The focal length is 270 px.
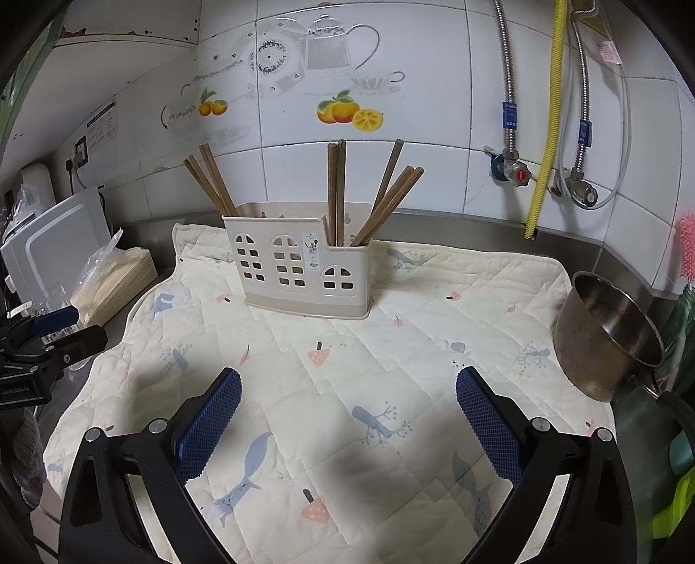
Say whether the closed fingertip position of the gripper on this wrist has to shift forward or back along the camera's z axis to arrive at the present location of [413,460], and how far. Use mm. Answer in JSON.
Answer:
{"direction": "forward", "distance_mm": 67}

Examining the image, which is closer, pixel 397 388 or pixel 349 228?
pixel 397 388

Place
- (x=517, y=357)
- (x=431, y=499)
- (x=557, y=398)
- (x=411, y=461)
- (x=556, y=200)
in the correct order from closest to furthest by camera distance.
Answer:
1. (x=431, y=499)
2. (x=411, y=461)
3. (x=557, y=398)
4. (x=517, y=357)
5. (x=556, y=200)

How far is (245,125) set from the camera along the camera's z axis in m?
0.36

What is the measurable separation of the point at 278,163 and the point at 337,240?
211mm

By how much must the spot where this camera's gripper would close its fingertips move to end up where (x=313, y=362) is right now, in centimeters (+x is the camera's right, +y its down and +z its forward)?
(-3.9, 4.1, 17.1)

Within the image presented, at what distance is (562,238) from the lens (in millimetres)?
342

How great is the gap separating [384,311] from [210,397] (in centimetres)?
31.0

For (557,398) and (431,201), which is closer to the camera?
(557,398)

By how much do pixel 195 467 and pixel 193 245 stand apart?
0.49 metres

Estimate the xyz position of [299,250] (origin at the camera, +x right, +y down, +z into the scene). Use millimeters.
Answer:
(-56, -53, 311)

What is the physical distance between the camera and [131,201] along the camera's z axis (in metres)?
0.47

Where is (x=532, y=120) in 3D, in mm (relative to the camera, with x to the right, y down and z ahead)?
(284, -267, 267)

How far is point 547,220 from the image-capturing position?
35.4 cm

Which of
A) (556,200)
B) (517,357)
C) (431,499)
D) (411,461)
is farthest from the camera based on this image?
(556,200)

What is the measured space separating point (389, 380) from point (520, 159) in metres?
0.38

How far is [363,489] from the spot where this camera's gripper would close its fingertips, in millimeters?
134

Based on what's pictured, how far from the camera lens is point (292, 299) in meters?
0.36

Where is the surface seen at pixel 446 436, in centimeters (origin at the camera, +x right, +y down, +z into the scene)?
(9.3, 13.3, 21.3)

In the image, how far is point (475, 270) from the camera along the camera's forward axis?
1.290 feet

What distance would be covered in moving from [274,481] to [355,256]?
0.822 ft

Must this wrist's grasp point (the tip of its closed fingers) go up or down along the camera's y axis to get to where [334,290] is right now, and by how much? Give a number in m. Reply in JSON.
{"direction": "up", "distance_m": 0.042}

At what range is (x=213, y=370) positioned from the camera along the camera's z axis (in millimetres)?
287

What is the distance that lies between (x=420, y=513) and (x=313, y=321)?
269 millimetres

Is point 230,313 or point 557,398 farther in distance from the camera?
point 230,313

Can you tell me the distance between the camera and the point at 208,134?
372 millimetres

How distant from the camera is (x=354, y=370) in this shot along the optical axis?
289 mm
